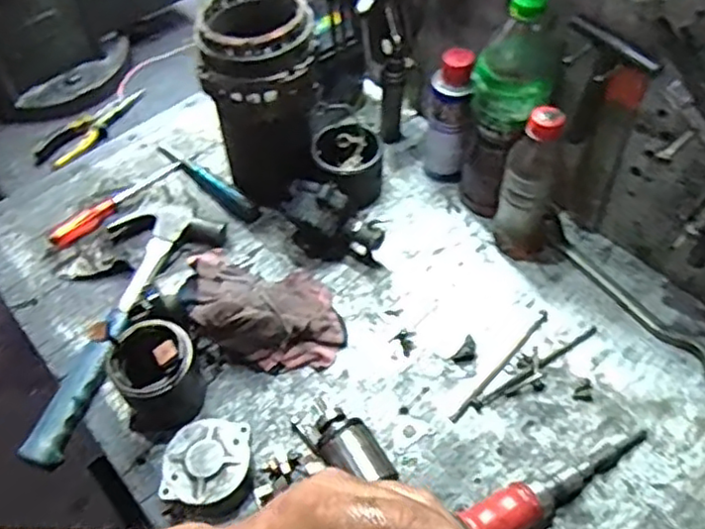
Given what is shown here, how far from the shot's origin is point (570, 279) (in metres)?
0.761

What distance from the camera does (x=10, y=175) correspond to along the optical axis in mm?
915

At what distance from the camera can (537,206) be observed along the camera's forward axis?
0.707 m

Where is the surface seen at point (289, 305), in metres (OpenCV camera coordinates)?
(-0.066, 0.043, 0.686)

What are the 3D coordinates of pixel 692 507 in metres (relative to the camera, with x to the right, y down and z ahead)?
(0.304, 0.218, 0.613)

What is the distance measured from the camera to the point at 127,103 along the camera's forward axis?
100.1cm

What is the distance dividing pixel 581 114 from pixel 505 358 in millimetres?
259

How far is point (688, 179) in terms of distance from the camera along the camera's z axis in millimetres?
664

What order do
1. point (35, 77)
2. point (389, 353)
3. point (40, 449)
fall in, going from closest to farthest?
point (40, 449) < point (389, 353) < point (35, 77)

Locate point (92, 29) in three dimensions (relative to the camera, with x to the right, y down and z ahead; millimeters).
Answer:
(-394, -356, 981)

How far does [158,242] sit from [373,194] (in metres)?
0.272

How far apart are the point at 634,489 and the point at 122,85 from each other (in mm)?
877

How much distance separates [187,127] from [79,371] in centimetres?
40.8

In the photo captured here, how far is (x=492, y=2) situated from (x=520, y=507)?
0.494 meters

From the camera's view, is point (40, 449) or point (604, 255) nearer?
point (40, 449)

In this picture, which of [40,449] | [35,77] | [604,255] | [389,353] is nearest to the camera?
[40,449]

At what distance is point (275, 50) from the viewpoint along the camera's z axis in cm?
67.2

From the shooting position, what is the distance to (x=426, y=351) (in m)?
0.709

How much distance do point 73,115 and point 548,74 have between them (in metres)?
0.686

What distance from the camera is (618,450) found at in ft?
2.110

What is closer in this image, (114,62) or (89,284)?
(89,284)

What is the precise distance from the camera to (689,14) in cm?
56.1
